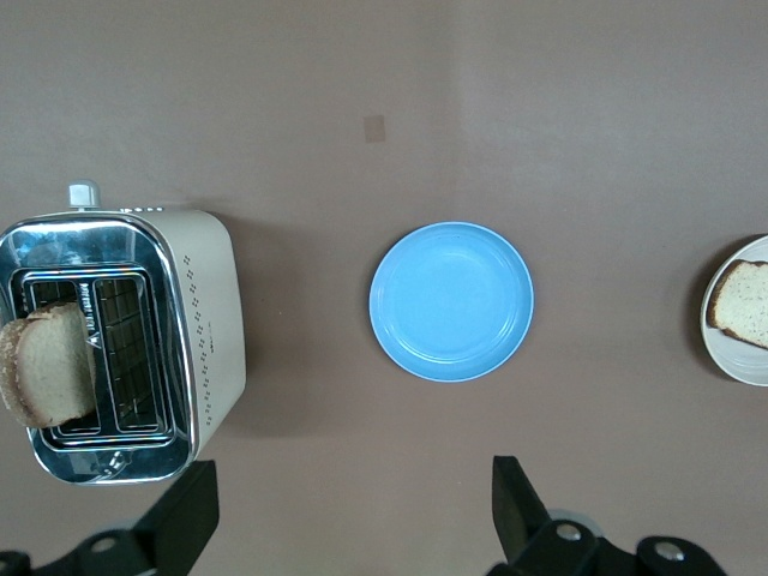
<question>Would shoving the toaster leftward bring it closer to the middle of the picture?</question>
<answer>no</answer>
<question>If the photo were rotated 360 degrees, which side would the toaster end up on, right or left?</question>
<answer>left</answer>
